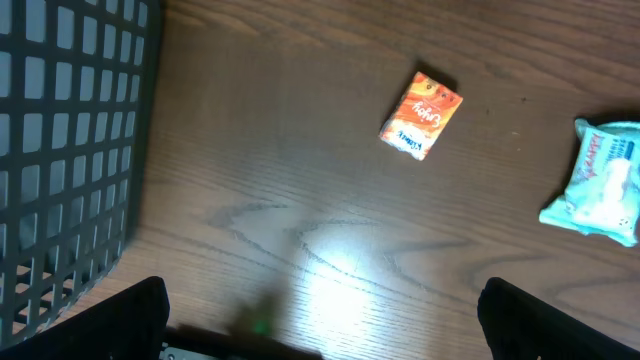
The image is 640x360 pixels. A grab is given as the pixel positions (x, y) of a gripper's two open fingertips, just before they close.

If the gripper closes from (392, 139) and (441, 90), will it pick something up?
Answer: No

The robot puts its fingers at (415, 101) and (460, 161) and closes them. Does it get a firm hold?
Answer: No

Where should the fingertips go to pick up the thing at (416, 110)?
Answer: [[386, 100], [443, 135]]

